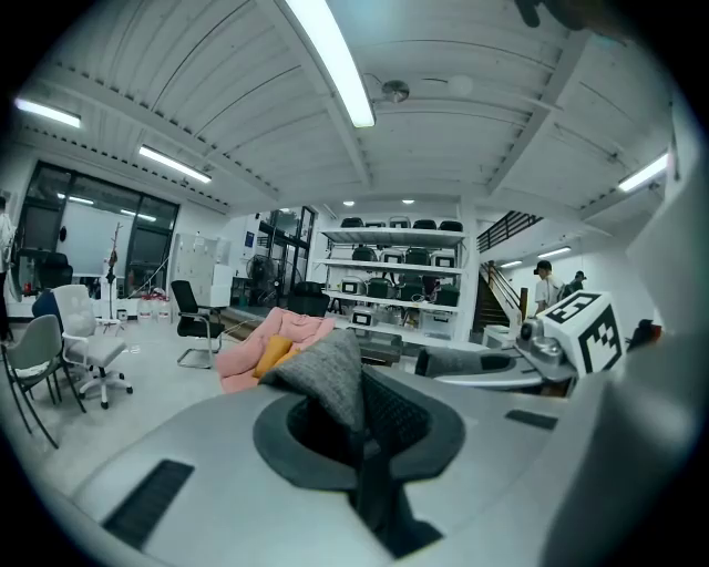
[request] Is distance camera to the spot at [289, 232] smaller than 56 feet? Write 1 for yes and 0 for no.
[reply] 1
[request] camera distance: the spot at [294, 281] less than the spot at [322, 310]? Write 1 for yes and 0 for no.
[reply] 0
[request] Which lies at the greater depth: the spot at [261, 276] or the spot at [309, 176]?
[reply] The spot at [261, 276]
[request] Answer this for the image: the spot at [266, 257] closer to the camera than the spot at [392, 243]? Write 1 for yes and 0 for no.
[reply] 0
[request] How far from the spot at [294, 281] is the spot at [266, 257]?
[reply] Around 6.7 feet
